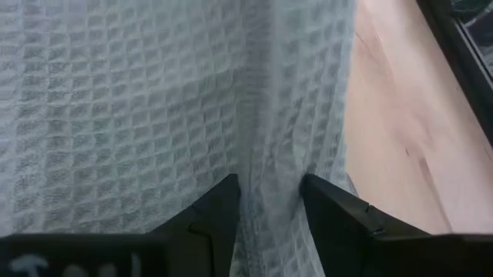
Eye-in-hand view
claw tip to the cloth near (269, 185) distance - 0.8 centimeters.
